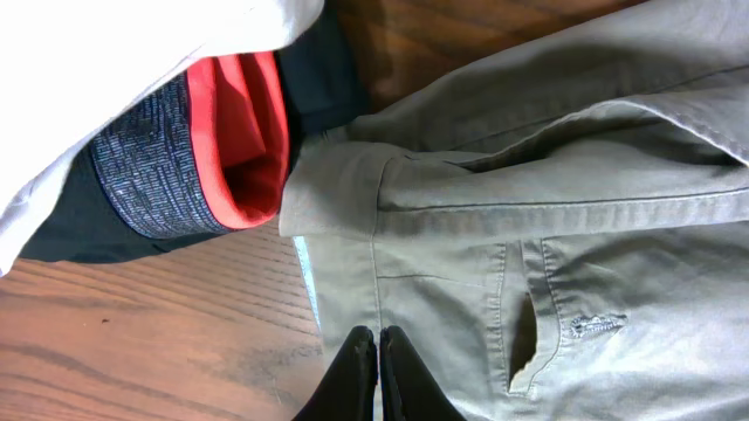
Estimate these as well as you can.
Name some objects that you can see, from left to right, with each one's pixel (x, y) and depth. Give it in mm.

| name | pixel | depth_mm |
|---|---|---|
| white cloth | [70, 68] | 101 |
| black and red garment | [207, 154] | 120 |
| gray pants | [527, 388] | 233 |

